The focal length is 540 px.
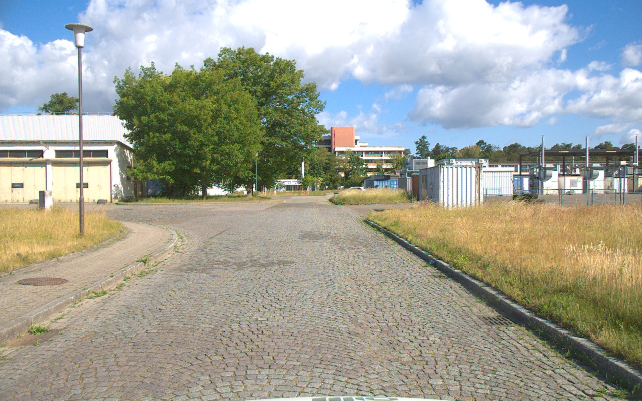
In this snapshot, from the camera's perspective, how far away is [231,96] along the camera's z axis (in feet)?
176

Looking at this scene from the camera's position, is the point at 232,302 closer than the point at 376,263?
Yes

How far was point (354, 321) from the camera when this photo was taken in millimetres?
6556

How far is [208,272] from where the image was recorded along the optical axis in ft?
32.6

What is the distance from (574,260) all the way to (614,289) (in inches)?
74.8

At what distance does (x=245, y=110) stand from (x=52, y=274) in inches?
1885

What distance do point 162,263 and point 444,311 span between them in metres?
6.94

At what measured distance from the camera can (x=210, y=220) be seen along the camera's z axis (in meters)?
25.5

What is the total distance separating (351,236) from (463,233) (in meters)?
5.44

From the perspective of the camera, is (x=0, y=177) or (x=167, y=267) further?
(x=0, y=177)

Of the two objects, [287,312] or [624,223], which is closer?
[287,312]

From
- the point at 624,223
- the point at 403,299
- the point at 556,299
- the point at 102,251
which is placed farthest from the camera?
the point at 102,251

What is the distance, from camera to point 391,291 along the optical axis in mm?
8278

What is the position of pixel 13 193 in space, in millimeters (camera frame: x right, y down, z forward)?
(-29604, -318, 51109)

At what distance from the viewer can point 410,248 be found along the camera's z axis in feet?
47.3

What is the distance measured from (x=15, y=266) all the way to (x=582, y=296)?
902 cm

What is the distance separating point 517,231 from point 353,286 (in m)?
5.53

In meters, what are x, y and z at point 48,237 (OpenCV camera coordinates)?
(-6.83, 0.95, 13.28)

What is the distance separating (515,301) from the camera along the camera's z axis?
7.18 metres

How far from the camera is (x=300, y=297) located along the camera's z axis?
24.7 feet

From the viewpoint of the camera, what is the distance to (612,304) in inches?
235

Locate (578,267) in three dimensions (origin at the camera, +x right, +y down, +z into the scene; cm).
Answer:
(355, 93, 759)

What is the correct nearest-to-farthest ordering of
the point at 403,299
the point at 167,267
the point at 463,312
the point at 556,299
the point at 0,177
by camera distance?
1. the point at 556,299
2. the point at 463,312
3. the point at 403,299
4. the point at 167,267
5. the point at 0,177
